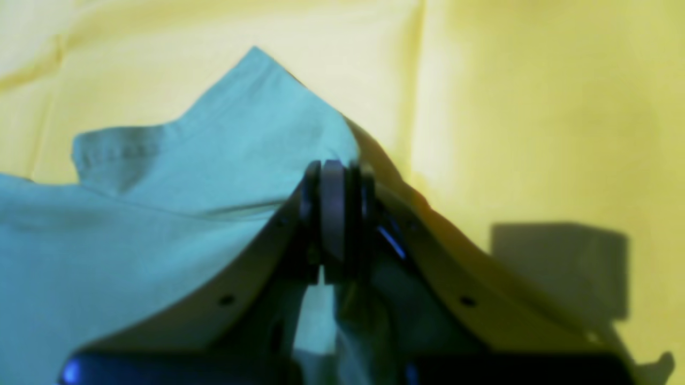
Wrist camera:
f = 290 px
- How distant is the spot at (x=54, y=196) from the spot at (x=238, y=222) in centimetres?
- Approximately 13 cm
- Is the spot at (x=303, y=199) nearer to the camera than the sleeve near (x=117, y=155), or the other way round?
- The spot at (x=303, y=199)
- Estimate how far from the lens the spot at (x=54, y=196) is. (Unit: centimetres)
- Approximately 18 cm
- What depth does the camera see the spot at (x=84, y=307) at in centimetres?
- Approximately 16 cm
